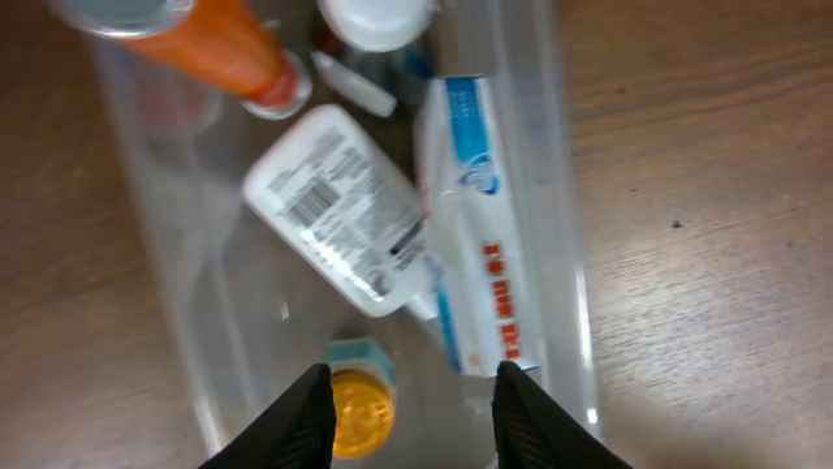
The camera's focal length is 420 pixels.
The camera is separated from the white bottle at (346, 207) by 19.5cm.
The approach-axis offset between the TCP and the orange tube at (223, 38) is 4.5cm.
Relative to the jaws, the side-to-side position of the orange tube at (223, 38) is 4.8cm to the left.
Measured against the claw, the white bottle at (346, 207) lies left.
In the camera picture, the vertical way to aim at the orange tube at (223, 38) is up.
